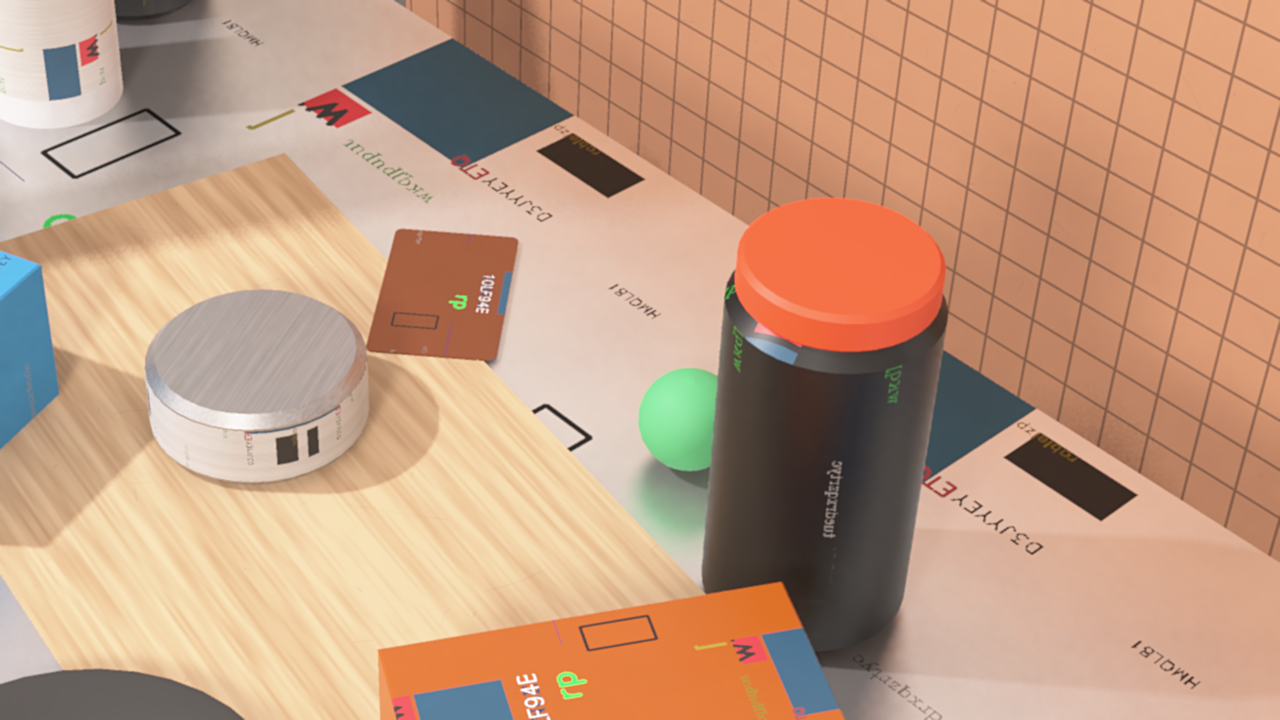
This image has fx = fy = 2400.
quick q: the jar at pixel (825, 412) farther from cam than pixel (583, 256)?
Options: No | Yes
No

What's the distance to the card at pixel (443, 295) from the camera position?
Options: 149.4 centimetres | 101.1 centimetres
101.1 centimetres

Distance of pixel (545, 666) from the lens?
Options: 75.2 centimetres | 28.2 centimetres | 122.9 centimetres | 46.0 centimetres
75.2 centimetres

